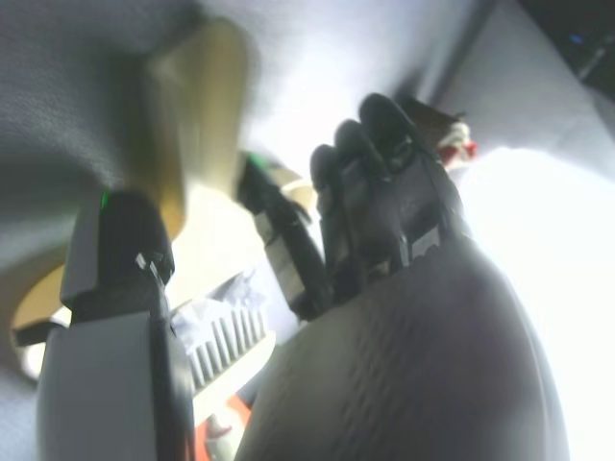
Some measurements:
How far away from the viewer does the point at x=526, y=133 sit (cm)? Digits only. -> 31.8
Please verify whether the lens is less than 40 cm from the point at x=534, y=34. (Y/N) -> Y
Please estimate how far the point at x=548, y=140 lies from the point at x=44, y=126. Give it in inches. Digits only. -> 14.9
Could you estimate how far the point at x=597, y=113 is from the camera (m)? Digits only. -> 0.283
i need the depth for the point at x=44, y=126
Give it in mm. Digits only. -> 98
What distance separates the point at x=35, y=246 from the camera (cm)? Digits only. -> 11.8
